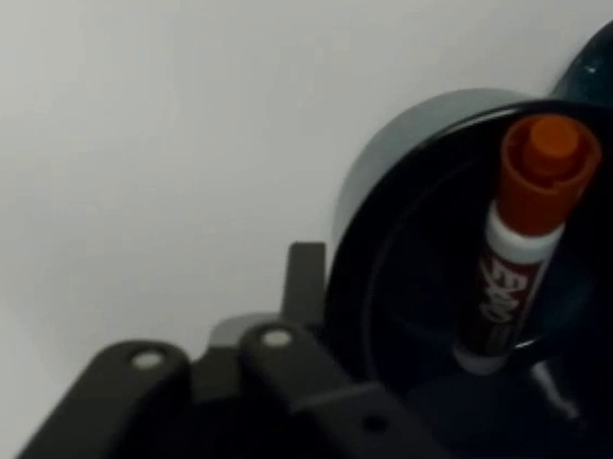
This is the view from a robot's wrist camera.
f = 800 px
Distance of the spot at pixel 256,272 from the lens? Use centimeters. 27.1 centimeters
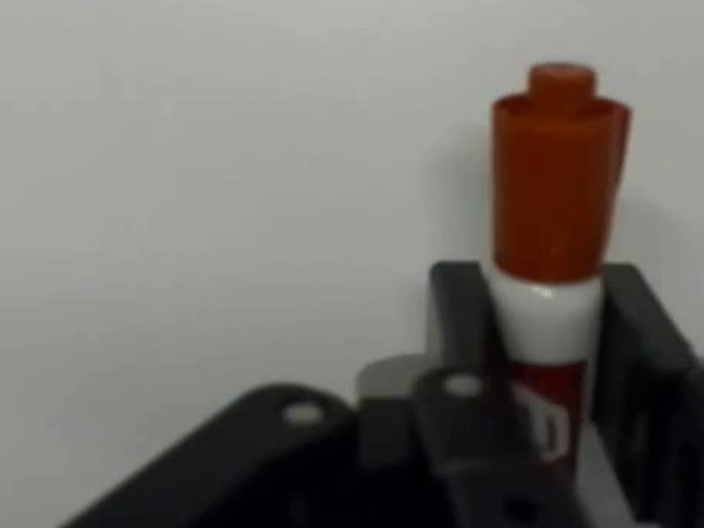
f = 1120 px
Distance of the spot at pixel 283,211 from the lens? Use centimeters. 18.7 centimeters
